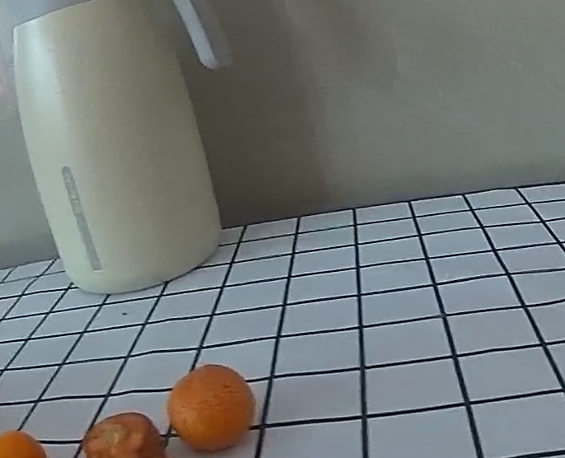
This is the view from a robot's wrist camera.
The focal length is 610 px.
From where the picture was taken, pixel (363, 28) is about fifty centimetres away.
From where the picture was taken, pixel (370, 39) is about fifty centimetres away.
From where the picture was taken, pixel (156, 413) is about thirty centimetres away.
From where the picture was taken, pixel (321, 23) is about fifty centimetres away.
